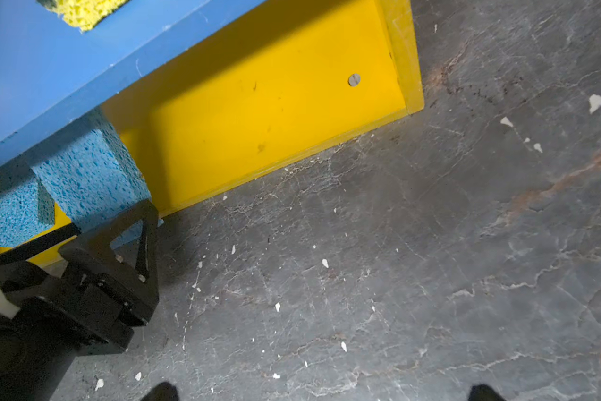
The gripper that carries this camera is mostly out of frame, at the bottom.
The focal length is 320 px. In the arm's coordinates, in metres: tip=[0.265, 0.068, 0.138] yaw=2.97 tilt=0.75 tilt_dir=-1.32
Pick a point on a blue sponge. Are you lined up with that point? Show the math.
Blue sponge: pixel (24, 199)
Where the gripper would land if it went straight down: (399, 338)
Offset right in the picture ≈ -0.397 m
Offset up in the picture ≈ 0.119 m
Picture right, in the arm's axes = (cos(yaw), sin(yaw)) = (cos(2.97), sin(2.97)) = (-0.985, 0.171)
Picture up, in the arm's axes = (-sin(yaw), cos(yaw)) = (-0.171, -0.985)
Move = offset right × picture right + offset up × picture up = -0.397 × (-0.985, 0.171) + 0.119 × (-0.171, -0.985) = (0.371, -0.185) m
Target = tip + move = (0.265, 0.068) + (0.371, -0.185) = (0.636, -0.117) m
Distance to move = √(0.371² + (-0.185)²) = 0.415 m
Lined up (within 0.02 m)? 0.415 ≥ 0.02, so no
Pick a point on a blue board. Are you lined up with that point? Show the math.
Blue board: pixel (56, 71)
Where the gripper would land if it went straight down: (399, 338)
Offset right in the picture ≈ -0.135 m
Offset up in the picture ≈ 0.126 m
Picture right, in the arm's axes = (cos(yaw), sin(yaw)) = (cos(2.97), sin(2.97)) = (-0.985, 0.171)
Picture up, in the arm's axes = (-sin(yaw), cos(yaw)) = (-0.171, -0.985)
Move = offset right × picture right + offset up × picture up = -0.135 × (-0.985, 0.171) + 0.126 × (-0.171, -0.985) = (0.111, -0.147) m
Target = tip + move = (0.265, 0.068) + (0.111, -0.147) = (0.376, -0.079) m
Distance to move = √(0.111² + (-0.147)²) = 0.184 m
Lined up (within 0.02 m)? 0.184 ≥ 0.02, so no
